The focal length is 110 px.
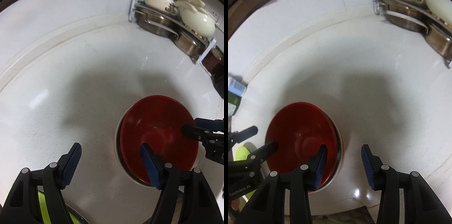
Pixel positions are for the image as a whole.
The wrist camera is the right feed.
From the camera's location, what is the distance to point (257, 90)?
30.5cm

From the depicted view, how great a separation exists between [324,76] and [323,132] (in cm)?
13.0

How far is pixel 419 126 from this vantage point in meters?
0.15

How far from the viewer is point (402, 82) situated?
7.33 inches

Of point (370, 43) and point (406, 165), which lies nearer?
point (406, 165)

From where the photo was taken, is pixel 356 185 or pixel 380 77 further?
pixel 380 77

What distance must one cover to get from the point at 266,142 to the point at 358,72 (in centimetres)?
22.1

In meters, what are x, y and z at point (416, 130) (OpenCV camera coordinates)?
(0.136, 0.031, 0.153)

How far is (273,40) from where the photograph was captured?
28.3cm

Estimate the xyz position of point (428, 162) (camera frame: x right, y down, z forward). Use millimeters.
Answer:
(161, 91, 126)

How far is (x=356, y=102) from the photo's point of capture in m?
0.20

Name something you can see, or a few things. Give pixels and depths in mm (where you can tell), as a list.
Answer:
- pale blue pump bottle (235, 86)
- white speckled countertop (394, 96): 182 mm

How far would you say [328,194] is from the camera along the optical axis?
0.15m

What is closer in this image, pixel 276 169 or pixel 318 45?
pixel 276 169

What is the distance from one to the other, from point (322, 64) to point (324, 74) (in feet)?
0.12

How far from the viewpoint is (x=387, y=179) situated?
58mm

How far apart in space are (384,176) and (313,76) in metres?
0.25

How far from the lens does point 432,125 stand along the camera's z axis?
14.4 cm
